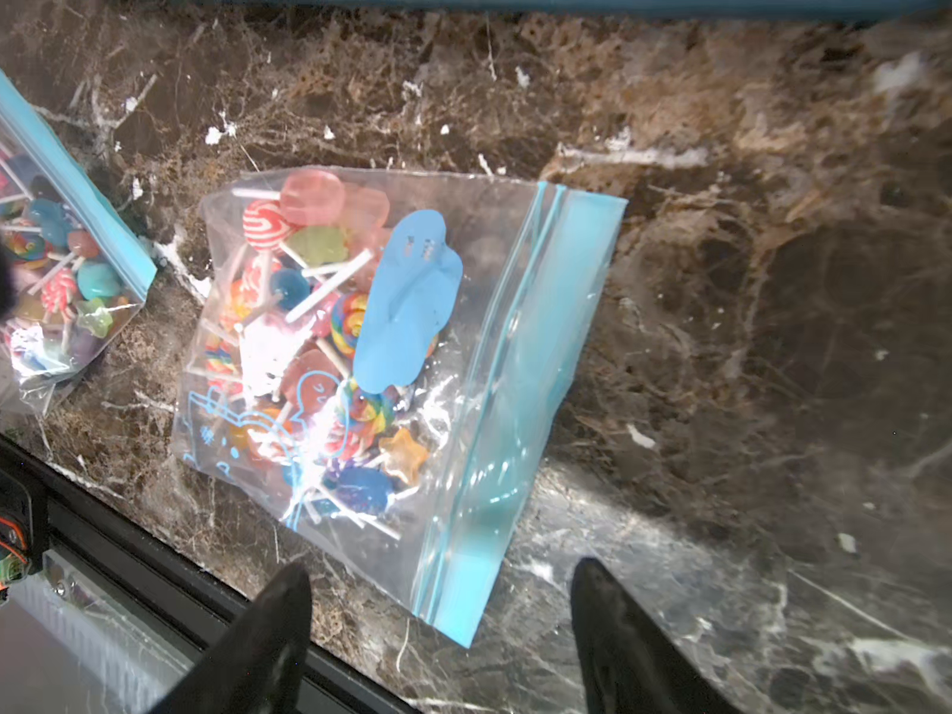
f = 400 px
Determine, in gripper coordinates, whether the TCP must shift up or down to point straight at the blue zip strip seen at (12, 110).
Shift up.
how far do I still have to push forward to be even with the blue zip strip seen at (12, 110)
Something like 18.5 cm.
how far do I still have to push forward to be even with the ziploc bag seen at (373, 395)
Something like 5.0 cm.
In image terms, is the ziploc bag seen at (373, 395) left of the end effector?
yes
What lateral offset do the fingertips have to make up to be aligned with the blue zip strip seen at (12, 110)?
It's 23.5 cm to the left.
